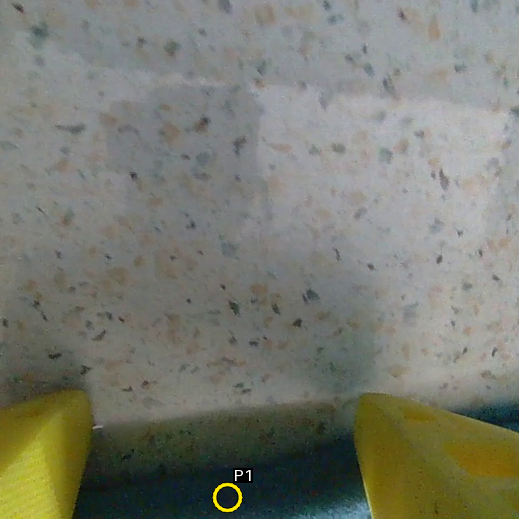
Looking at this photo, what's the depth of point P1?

~9.4 centimetres

